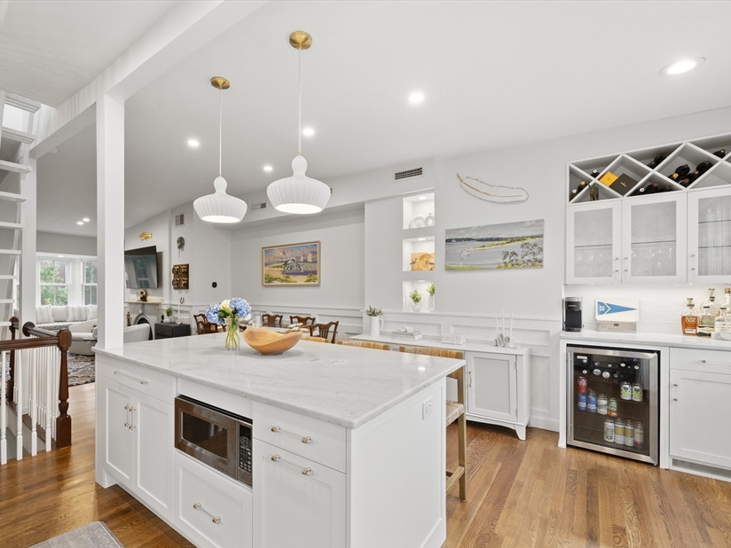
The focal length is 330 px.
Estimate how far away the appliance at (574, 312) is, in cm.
304.5
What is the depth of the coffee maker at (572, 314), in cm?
304.5
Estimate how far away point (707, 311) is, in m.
2.563
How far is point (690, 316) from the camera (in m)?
2.636
